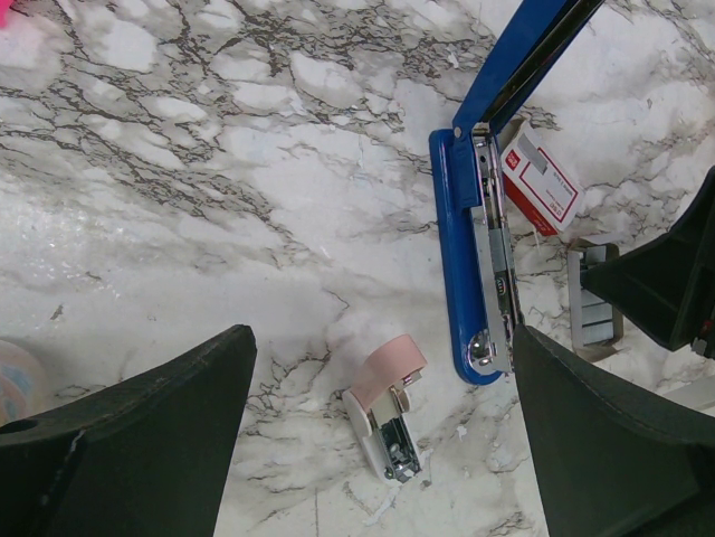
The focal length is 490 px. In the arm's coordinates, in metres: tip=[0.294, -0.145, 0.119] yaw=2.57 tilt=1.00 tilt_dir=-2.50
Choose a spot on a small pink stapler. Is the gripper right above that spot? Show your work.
Small pink stapler: at (375, 399)
Where the gripper would land: (288, 319)
Gap right in the image ≈ 0.030 m
Gap up in the image ≈ -0.036 m
Image right, in the arm's axes = (cos(yaw), sin(yaw)) = (cos(2.57), sin(2.57)) = (-0.841, 0.541)
Image up, in the arm's axes = (-sin(yaw), cos(yaw)) = (-0.541, -0.841)
Move = gap right · image right + gap up · image up = 0.030 · (-0.841, 0.541) + (-0.036) · (-0.541, -0.841) = (-0.006, 0.047) m
Target = tip + move = (0.294, -0.145) + (-0.006, 0.047) = (0.288, -0.098) m
Distance to move = √((-0.006)² + 0.047²) = 0.047 m
Lined up (within 0.02 m)? 0.047 ≥ 0.02, so no
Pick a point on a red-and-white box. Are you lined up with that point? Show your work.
Red-and-white box: at (544, 190)
Where the gripper would land: (288, 319)
Gap right in the image ≈ 0.155 m
Gap up in the image ≈ 0.076 m
Image right, in the arm's axes = (cos(yaw), sin(yaw)) = (cos(2.57), sin(2.57)) = (-0.841, 0.541)
Image up, in the arm's axes = (-sin(yaw), cos(yaw)) = (-0.541, -0.841)
Move = gap right · image right + gap up · image up = 0.155 · (-0.841, 0.541) + 0.076 · (-0.541, -0.841) = (-0.171, 0.020) m
Target = tip + move = (0.294, -0.145) + (-0.171, 0.020) = (0.123, -0.125) m
Distance to move = √((-0.171)² + 0.020²) = 0.172 m
Lined up (within 0.02 m)? 0.172 ≥ 0.02, so no
